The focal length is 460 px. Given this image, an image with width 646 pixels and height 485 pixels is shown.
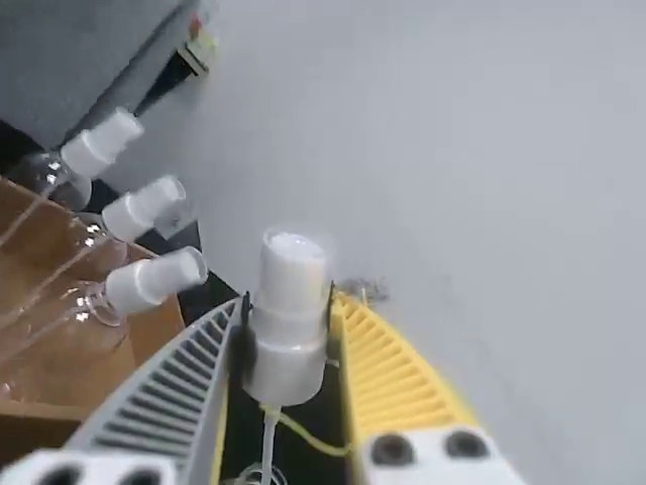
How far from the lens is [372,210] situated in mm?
1091

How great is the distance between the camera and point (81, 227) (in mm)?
267

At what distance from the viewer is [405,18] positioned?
1265 mm

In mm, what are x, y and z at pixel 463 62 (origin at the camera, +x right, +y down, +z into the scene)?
(356, -411, 1077)

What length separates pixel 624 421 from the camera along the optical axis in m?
0.663

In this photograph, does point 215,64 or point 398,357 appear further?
point 215,64

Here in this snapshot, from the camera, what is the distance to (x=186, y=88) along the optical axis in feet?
6.342

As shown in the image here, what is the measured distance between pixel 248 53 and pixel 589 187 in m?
1.316

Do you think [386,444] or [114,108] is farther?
[114,108]

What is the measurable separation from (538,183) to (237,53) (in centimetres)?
131.0

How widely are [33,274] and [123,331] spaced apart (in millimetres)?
127

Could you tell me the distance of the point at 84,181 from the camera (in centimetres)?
27.1

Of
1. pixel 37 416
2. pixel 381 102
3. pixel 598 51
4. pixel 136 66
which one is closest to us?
pixel 37 416

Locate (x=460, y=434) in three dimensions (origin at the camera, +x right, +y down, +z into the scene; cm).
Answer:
(2.6, 3.5, 8.1)

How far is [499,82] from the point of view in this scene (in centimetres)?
99.4

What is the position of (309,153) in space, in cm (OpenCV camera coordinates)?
(-0.7, -24.3, 131.2)

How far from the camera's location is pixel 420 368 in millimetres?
101

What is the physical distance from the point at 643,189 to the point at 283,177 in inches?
34.45

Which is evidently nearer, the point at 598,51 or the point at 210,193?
the point at 598,51

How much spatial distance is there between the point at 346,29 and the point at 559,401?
1171 mm

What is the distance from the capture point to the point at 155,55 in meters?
0.659

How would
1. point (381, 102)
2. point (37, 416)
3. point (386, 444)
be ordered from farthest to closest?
point (381, 102) → point (37, 416) → point (386, 444)

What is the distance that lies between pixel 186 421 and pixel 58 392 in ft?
0.862
